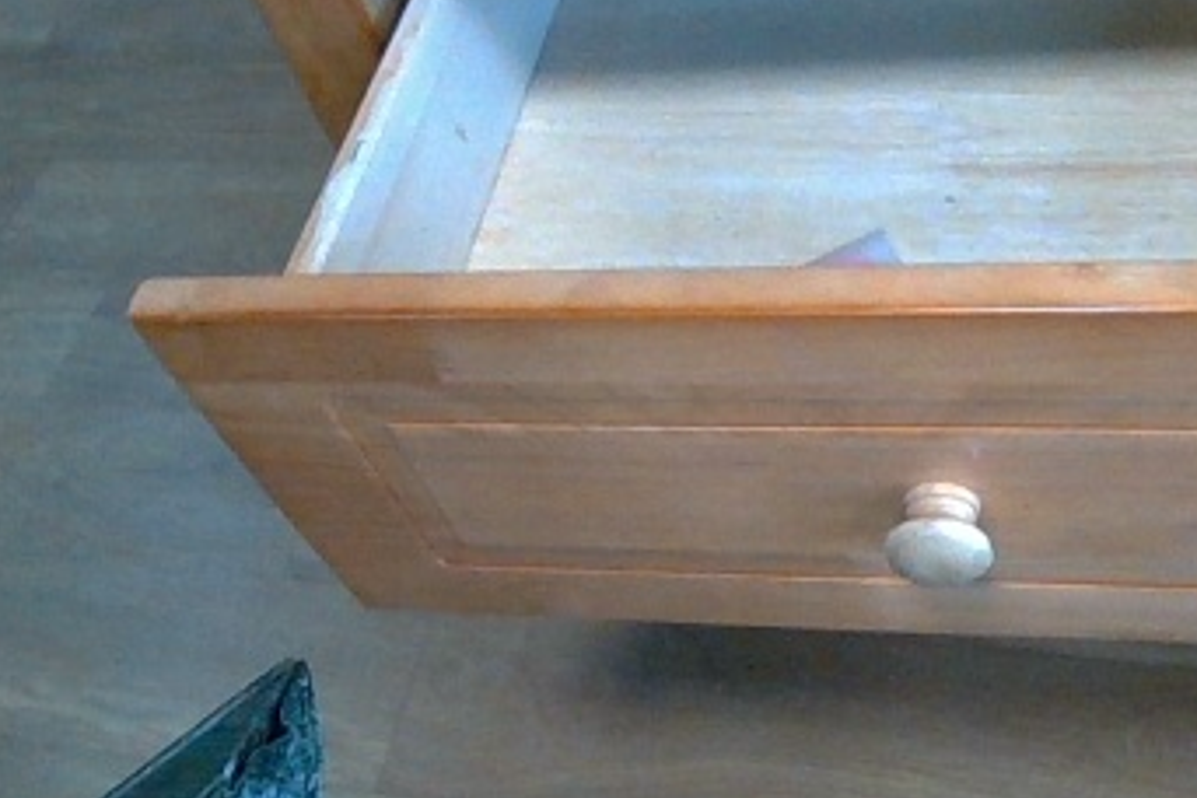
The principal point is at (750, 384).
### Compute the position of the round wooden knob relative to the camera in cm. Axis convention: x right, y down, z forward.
(4.4, 3.9, 32.5)

